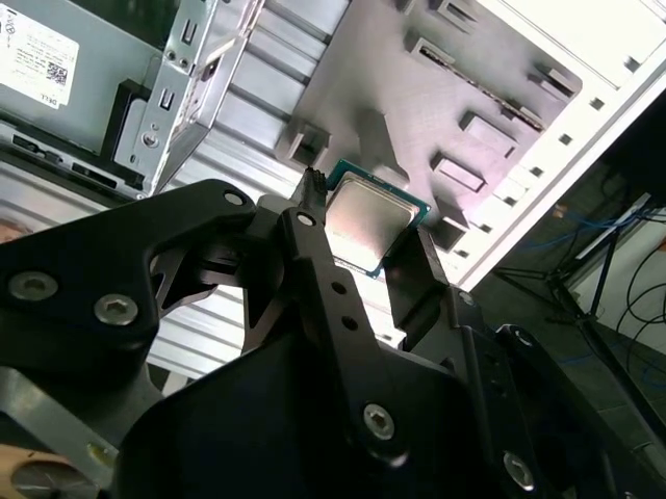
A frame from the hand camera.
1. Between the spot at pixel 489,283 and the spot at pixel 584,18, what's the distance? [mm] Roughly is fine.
Approximately 1306 mm.
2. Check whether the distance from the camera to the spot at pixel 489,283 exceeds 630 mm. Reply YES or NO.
YES
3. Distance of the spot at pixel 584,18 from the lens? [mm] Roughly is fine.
Approximately 346 mm.
